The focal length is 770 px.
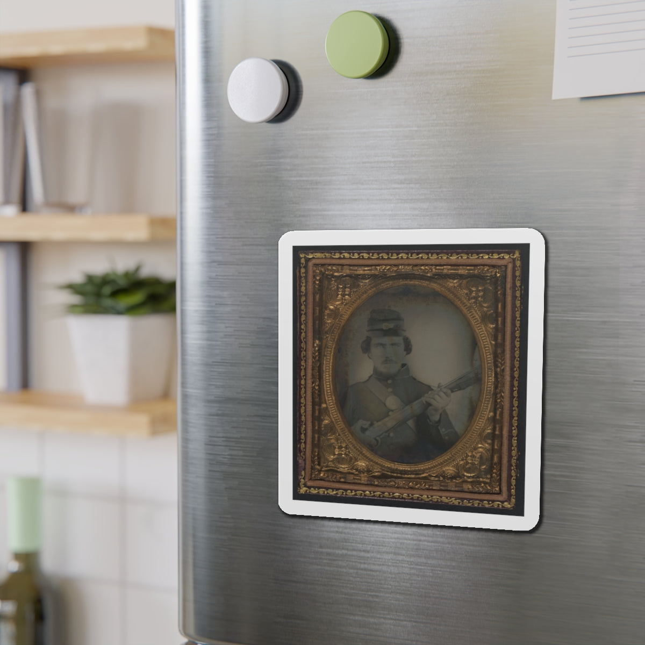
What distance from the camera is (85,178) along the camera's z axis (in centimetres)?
111

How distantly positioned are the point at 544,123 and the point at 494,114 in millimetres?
31

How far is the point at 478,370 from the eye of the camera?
0.49 metres

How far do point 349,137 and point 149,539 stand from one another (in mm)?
924

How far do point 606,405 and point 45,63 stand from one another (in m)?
1.06

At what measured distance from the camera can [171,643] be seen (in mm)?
1234

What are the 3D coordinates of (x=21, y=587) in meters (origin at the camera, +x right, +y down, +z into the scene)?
(-0.47, 0.42, 1.21)

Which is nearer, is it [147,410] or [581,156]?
[581,156]

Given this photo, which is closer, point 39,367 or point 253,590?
point 253,590

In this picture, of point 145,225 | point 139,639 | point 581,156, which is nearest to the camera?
point 581,156

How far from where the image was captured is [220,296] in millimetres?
543

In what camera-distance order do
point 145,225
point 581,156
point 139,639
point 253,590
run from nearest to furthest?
point 581,156 < point 253,590 < point 145,225 < point 139,639

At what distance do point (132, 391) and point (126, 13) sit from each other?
59 centimetres

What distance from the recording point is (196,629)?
0.57m

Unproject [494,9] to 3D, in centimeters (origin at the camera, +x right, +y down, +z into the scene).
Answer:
(11, -19, 48)

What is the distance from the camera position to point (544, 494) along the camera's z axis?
1.59ft

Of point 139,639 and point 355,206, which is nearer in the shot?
point 355,206

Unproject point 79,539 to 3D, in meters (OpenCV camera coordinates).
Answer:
(-0.41, 0.37, 1.29)

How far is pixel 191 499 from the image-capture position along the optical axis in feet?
1.86

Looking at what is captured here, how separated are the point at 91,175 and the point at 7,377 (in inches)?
15.2

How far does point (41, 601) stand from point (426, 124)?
1.06m

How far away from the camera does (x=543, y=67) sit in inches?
18.5

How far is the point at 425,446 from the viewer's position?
0.50 meters
